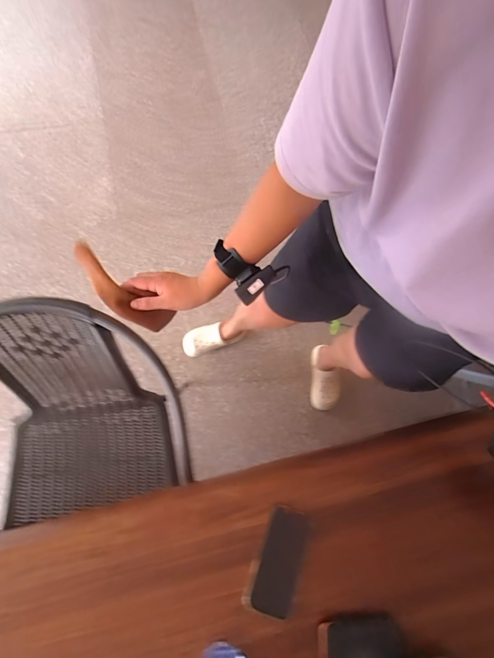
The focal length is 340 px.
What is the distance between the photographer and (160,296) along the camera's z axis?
52.9 centimetres

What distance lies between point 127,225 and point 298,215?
4.033ft

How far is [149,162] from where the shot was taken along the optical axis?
1.613 meters

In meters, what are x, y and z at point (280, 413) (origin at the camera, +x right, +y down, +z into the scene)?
(0.132, 0.333, 1.319)

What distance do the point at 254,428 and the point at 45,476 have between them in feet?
2.292

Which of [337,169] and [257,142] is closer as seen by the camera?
[337,169]

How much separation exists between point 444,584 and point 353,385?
0.829 metres

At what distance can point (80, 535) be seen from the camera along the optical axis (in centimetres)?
53.6

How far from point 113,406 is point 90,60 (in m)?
1.912

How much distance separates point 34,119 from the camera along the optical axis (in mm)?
1642

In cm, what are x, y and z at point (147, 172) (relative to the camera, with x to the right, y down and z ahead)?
(-47.8, -74.9, 160.2)

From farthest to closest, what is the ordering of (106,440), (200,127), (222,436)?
(200,127) → (222,436) → (106,440)

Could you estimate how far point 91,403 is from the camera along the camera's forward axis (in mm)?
860

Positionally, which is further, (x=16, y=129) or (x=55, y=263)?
(x=16, y=129)

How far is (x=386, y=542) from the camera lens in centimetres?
57.7

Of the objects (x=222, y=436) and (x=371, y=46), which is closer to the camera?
(x=371, y=46)

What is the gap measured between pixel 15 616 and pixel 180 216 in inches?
54.57

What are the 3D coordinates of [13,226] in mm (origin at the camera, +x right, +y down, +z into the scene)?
(-1018, -448, 1463)

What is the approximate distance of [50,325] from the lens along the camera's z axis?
65.9 centimetres

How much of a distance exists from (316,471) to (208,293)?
1.191 ft

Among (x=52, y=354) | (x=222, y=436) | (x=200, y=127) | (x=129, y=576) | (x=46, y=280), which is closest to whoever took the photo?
(x=129, y=576)

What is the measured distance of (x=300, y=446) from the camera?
1.299 m

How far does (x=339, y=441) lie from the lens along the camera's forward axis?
51.76 inches
